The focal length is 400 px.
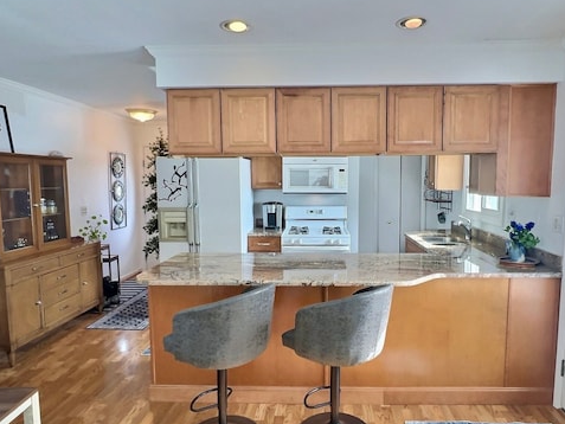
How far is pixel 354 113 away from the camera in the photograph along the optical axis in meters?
2.78

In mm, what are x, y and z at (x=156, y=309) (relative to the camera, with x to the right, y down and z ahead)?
(-820, 646, 2712)

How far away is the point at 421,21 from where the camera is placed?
2225 millimetres

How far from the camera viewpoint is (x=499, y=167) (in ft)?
8.79

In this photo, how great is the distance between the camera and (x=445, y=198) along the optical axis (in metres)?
4.75

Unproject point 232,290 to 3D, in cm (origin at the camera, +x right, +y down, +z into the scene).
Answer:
(-32, 52, 265)

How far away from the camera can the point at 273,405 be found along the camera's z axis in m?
2.66

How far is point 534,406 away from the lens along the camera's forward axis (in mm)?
2512

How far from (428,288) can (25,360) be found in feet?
11.0

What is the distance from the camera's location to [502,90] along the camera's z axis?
2.64 m

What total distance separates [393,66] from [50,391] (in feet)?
10.9

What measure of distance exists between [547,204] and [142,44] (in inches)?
115

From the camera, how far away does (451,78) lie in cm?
264

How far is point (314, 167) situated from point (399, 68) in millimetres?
1974

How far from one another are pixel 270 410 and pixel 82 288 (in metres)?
2.72

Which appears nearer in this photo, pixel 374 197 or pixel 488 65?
pixel 488 65

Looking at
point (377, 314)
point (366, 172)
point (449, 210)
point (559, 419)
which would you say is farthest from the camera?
point (366, 172)

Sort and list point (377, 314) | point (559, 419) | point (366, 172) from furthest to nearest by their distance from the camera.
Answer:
point (366, 172) > point (559, 419) > point (377, 314)

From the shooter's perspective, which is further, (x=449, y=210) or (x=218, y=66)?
(x=449, y=210)

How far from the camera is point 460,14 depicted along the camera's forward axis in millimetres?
2132

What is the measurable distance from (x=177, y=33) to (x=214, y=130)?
652mm

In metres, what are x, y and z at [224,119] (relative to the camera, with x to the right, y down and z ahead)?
(-0.40, -0.65, 2.86)

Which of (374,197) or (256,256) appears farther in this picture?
(374,197)
